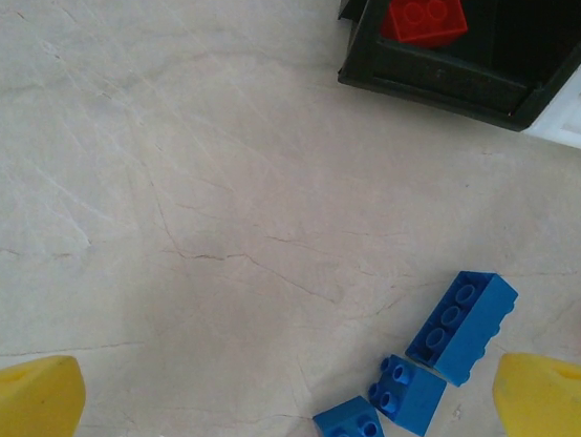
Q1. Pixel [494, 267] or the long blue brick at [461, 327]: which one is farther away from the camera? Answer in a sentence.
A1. Depth comparison of pixel [494, 267] and the long blue brick at [461, 327]: the farther is pixel [494, 267].

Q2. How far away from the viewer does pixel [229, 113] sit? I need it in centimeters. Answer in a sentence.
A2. The camera is separated from pixel [229, 113] by 23.7 cm.

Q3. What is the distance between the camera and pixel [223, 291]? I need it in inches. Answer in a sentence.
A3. From where the picture was taken, pixel [223, 291] is about 9.0 in away.

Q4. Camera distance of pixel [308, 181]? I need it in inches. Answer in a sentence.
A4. Pixel [308, 181] sits 9.6 in from the camera.

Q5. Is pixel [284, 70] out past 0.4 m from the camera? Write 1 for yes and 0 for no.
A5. 0

